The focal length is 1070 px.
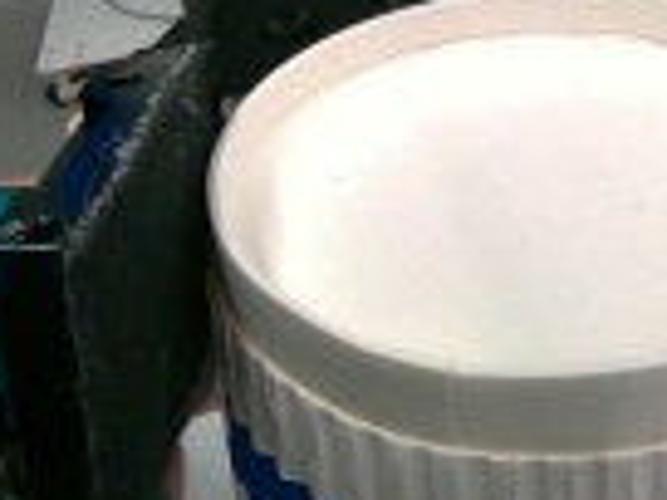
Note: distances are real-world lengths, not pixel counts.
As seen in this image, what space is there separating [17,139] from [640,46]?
77.79 inches

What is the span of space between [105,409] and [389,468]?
0.84 inches

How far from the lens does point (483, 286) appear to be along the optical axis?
8.6 cm

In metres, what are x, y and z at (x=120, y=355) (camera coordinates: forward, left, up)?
(0.083, 0.016, -0.008)

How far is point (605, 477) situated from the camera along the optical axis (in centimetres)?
7.6

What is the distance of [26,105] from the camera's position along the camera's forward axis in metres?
2.10

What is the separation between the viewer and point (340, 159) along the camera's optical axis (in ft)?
0.33

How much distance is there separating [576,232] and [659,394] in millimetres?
20

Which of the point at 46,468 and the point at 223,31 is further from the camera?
the point at 223,31

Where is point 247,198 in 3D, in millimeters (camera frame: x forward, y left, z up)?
(94, 7, 5)

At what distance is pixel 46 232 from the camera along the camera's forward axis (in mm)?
77

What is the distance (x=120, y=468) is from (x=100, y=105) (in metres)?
0.03

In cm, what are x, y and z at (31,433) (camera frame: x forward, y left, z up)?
(8.0, 2.1, -1.3)

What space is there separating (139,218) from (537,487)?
37 millimetres

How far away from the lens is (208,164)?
4.03 inches

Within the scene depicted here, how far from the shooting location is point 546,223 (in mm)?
90

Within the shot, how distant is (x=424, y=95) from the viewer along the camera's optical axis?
0.11 meters

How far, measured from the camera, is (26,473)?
82 mm
